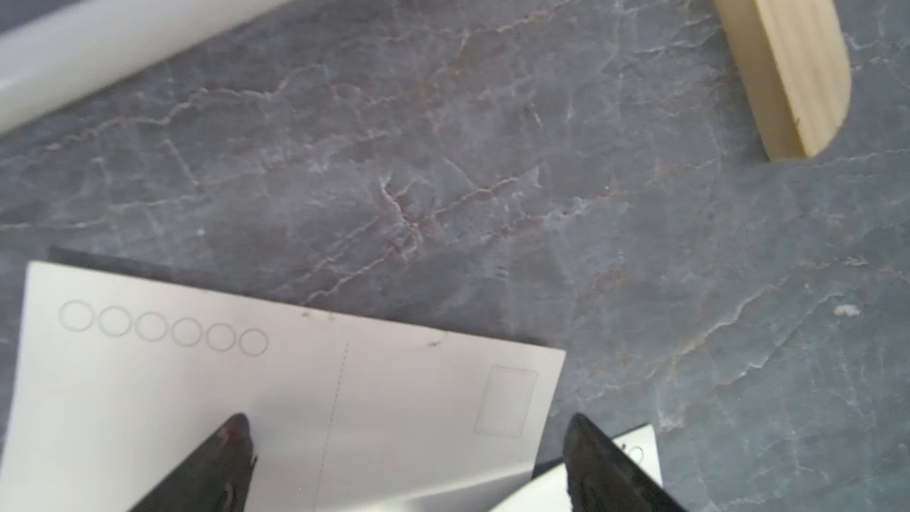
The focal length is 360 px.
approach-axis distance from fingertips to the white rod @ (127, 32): 2 cm
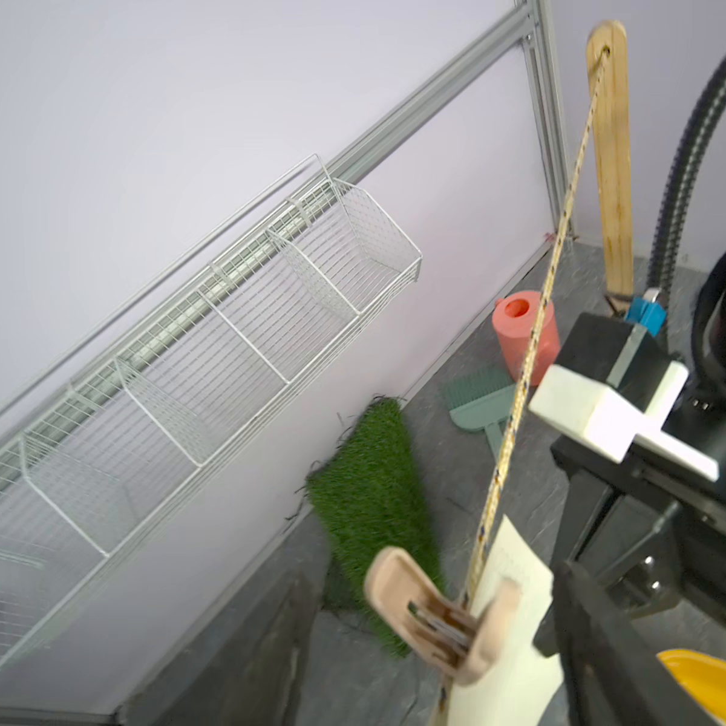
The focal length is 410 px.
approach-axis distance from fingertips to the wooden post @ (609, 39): 29 cm
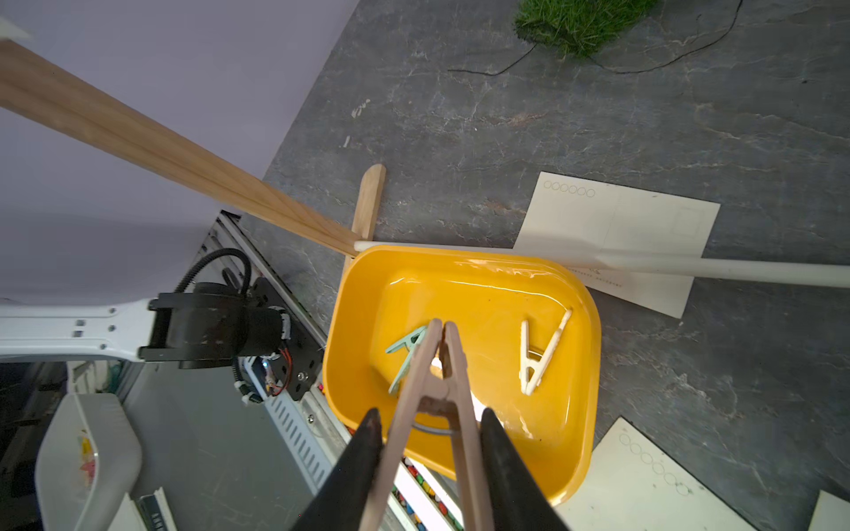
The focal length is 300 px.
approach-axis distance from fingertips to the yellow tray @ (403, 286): 24 cm
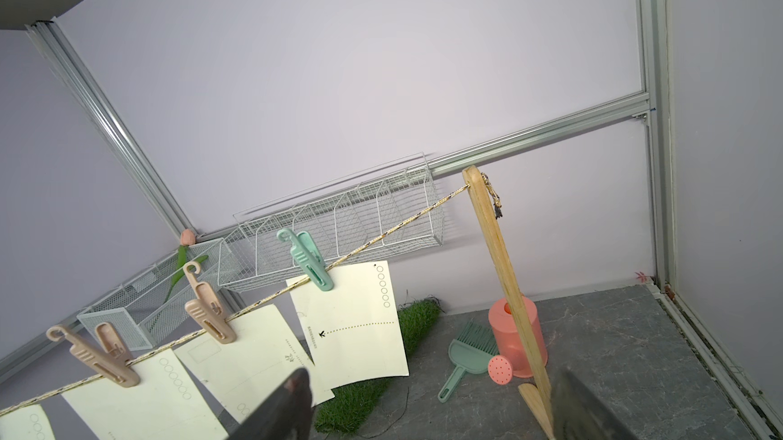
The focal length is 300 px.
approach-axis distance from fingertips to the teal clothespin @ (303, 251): 17 cm
